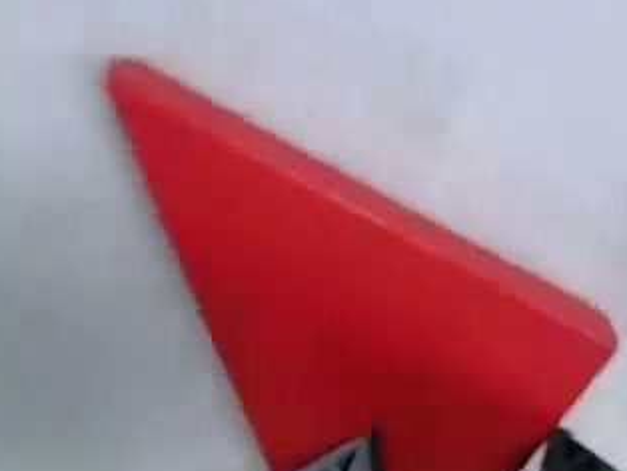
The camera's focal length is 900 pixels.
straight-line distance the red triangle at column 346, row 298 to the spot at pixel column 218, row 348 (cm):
1.8
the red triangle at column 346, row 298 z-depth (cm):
10.4
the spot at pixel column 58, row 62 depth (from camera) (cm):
9.9
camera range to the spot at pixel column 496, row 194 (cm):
10.1
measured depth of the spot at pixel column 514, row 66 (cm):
9.5
